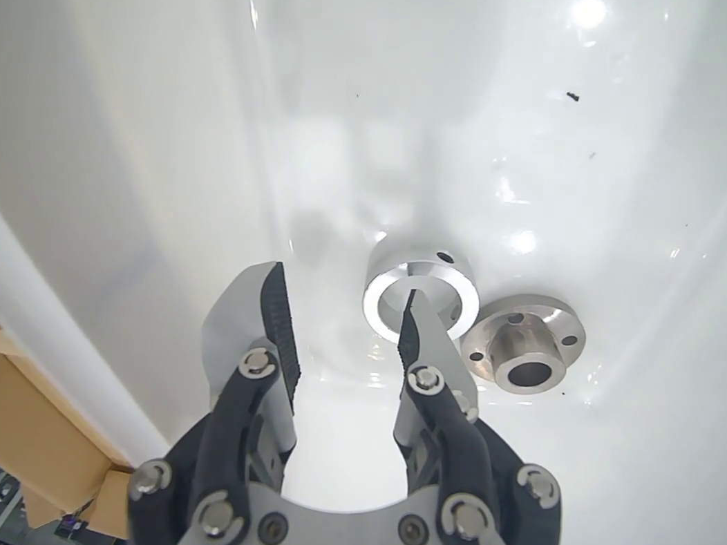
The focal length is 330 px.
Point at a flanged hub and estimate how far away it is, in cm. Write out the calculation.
Location: (526, 351)
Endpoints: (497, 385), (552, 298)
Size in the image = sqrt((552 - 497)**2 + (385 - 298)**2) = 103 px
True size ~ 4.7 cm
Depth = focal length * true size / size in the image = 330 * 4.7 / 103 = 15.1 cm
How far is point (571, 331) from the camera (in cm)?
15.1
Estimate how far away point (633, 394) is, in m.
0.183
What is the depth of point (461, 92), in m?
0.104
